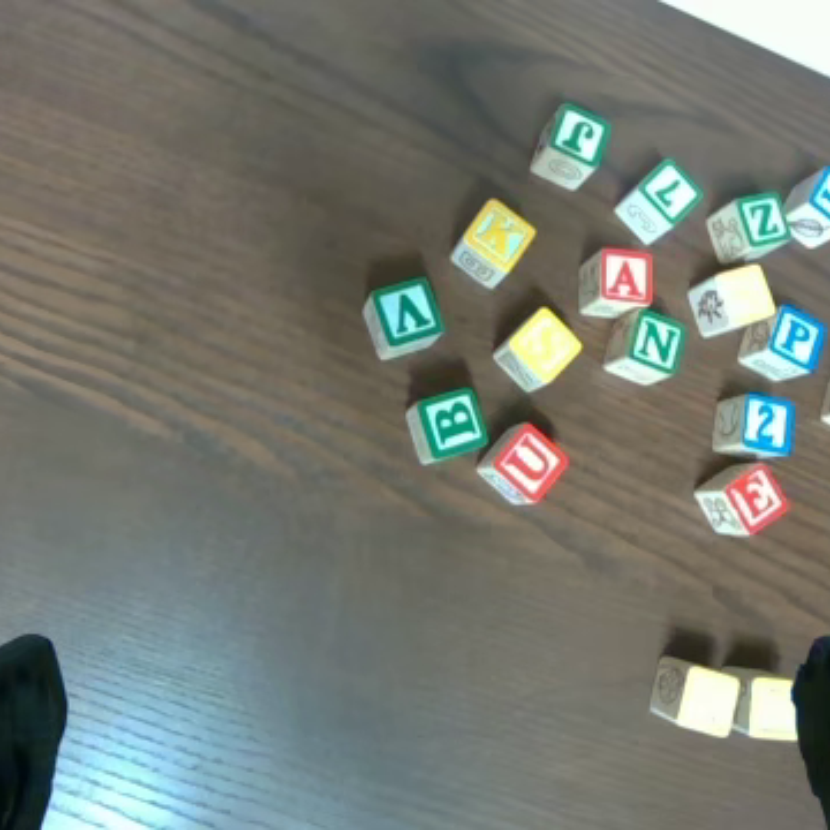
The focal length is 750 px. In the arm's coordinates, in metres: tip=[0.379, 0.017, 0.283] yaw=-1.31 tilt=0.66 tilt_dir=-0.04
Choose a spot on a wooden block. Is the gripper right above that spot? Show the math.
Wooden block: at (496, 240)
Going straight down, the gripper lands at: (289, 577)
Error right in the picture ≈ 0.098 m
Error up in the picture ≈ 0.173 m
Picture right, in the arm's axes = (cos(yaw), sin(yaw)) = (cos(-1.31), sin(-1.31)) = (0.258, -0.966)
Picture up, in the arm's axes = (-sin(yaw), cos(yaw)) = (0.966, 0.258)
Move = error right × picture right + error up × picture up = 0.098 × (0.258, -0.966) + 0.173 × (0.966, 0.258) = (0.192, -0.050) m
Goal = tip + move = (0.379, 0.017) + (0.192, -0.050) = (0.571, -0.033) m
Distance to move = √(0.192² + (-0.050)²) = 0.198 m
Lined up (within 0.02 m)? 0.198 ≥ 0.02, so no
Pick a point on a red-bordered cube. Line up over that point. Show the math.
Red-bordered cube: at (522, 464)
Going straight down, the gripper lands at: (289, 577)
Error right in the picture ≈ 0.112 m
Error up in the picture ≈ 0.057 m
Picture right, in the arm's axes = (cos(yaw), sin(yaw)) = (cos(-1.31), sin(-1.31)) = (0.258, -0.966)
Picture up, in the arm's axes = (-sin(yaw), cos(yaw)) = (0.966, 0.258)
Move = error right × picture right + error up × picture up = 0.112 × (0.258, -0.966) + 0.057 × (0.966, 0.258) = (0.084, -0.093) m
Goal = tip + move = (0.379, 0.017) + (0.084, -0.093) = (0.463, -0.076) m
Distance to move = √(0.084² + (-0.093)²) = 0.125 m
Lined up before the move (within 0.02 m)? 0.125 ≥ 0.02, so no
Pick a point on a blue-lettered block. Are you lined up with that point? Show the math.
Blue-lettered block: at (782, 342)
Going straight down, the gripper lands at: (289, 577)
Error right in the picture ≈ 0.264 m
Error up in the picture ≈ 0.129 m
Picture right, in the arm's axes = (cos(yaw), sin(yaw)) = (cos(-1.31), sin(-1.31)) = (0.258, -0.966)
Picture up, in the arm's axes = (-sin(yaw), cos(yaw)) = (0.966, 0.258)
Move = error right × picture right + error up × picture up = 0.264 × (0.258, -0.966) + 0.129 × (0.966, 0.258) = (0.193, -0.222) m
Goal = tip + move = (0.379, 0.017) + (0.193, -0.222) = (0.572, -0.205) m
Distance to move = √(0.193² + (-0.222)²) = 0.294 m
Lined up (within 0.02 m)? 0.294 ≥ 0.02, so no
